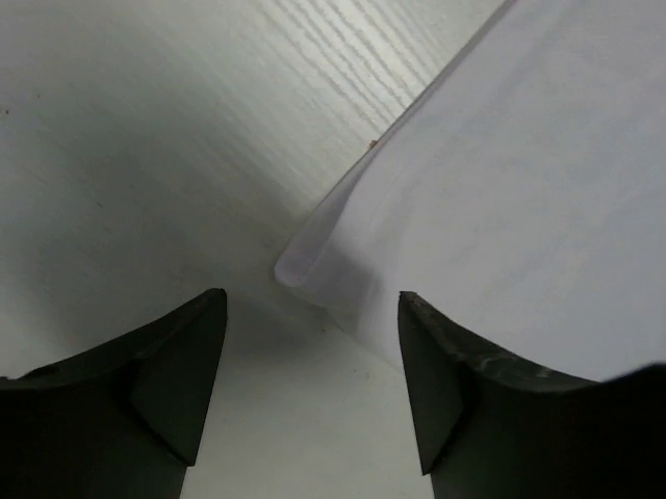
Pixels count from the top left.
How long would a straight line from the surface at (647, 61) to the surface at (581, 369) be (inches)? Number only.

5.8

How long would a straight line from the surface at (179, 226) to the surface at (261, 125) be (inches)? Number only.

1.8

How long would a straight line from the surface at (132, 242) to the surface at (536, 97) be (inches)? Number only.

6.1

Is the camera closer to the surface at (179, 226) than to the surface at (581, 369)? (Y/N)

Y

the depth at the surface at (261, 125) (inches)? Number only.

5.3

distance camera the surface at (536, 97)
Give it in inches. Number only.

5.9

